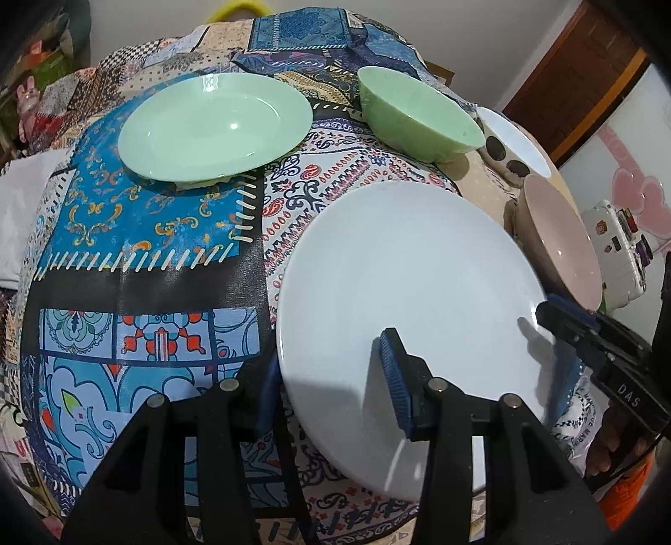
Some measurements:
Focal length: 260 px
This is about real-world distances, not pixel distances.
Find the distance between the point at (134, 213) and the point at (511, 218).
I'd say 332 millimeters.
Tell which is farther away: the point at (526, 355) or the point at (167, 383).
Looks like the point at (526, 355).
Is the point at (134, 213) or is the point at (172, 161) the farther one from the camera?
The point at (172, 161) is the farther one.
Range to the point at (511, 218)?
About 218 millimeters.
How far is the point at (396, 230) from where the picture was taken?
Looks like 149 millimeters.
